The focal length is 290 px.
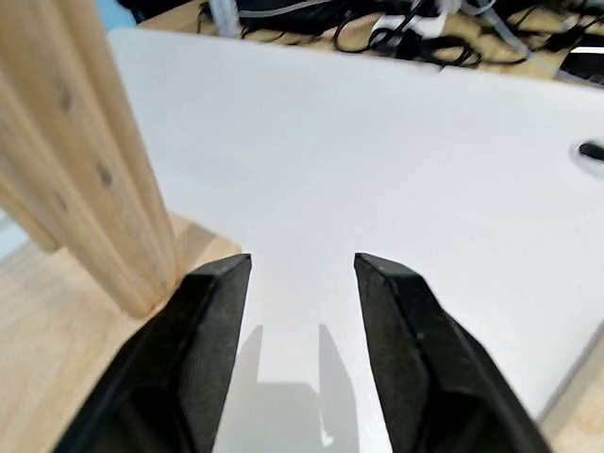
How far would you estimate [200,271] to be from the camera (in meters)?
0.079

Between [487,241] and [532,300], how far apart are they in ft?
0.148

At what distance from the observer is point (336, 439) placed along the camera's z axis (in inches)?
5.46

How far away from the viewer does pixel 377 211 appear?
0.718 ft

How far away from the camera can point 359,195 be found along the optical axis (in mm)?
229

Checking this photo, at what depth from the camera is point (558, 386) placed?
143 mm

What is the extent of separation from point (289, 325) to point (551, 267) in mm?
169

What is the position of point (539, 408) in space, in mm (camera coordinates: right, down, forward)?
(116, 80, 138)

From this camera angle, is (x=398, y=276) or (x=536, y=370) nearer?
(x=398, y=276)

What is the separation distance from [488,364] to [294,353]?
4.79 inches

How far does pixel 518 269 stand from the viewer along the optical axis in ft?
0.598

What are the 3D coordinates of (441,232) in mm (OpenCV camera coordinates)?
(99, -8, 203)

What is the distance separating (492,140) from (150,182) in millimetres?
278

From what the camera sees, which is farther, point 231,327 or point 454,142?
point 454,142

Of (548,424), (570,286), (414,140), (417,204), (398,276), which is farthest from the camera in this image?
(414,140)

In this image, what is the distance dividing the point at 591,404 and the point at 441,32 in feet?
1.395

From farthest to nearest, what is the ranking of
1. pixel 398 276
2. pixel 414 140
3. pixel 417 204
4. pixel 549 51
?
1. pixel 549 51
2. pixel 414 140
3. pixel 417 204
4. pixel 398 276

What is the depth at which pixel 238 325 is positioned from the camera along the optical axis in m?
0.090

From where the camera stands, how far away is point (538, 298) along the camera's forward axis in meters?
0.171

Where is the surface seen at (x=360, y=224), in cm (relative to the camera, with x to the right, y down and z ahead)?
(4.3, -1.5, 21.3)

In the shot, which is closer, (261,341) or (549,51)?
(261,341)

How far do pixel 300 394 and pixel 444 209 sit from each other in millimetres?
164

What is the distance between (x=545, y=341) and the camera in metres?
0.156
